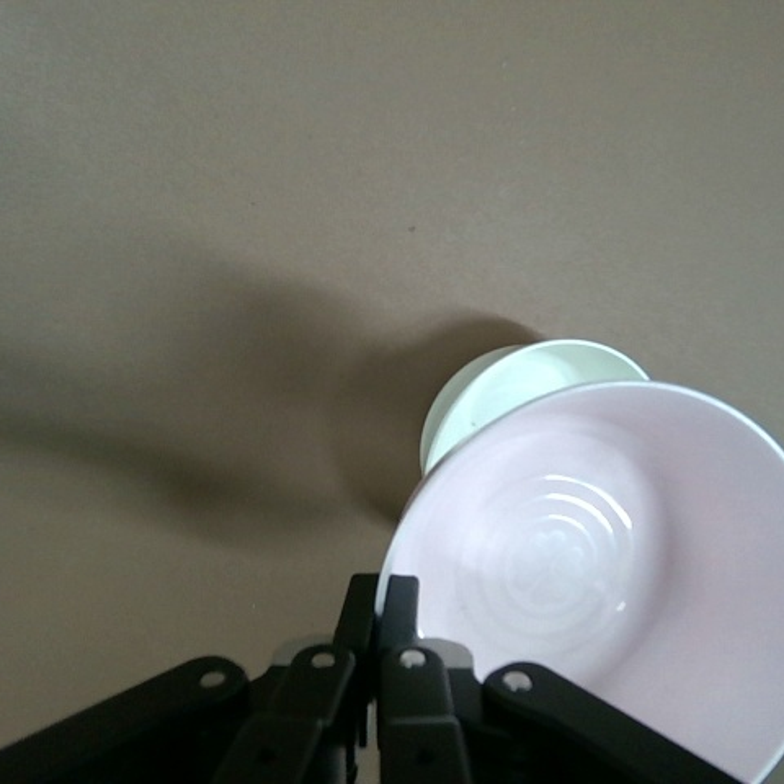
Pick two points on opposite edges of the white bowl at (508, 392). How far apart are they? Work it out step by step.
True size: about 9.0 cm
Opposite edges: (424, 427), (610, 348)
Size in pixels = sqrt((610 - 424)^2 + (427 - 348)^2) = 202 px
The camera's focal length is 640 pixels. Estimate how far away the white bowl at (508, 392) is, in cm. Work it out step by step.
Distance from the camera = focal length * true size / size in pixels = 640 * 9.0 / 202 = 28.5 cm
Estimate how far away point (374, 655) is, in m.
0.134
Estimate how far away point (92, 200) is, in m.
0.237
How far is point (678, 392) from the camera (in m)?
0.151
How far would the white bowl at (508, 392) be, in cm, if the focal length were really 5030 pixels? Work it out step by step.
Distance from the camera = focal length * true size / size in pixels = 5030 * 9.0 / 202 = 224.1 cm
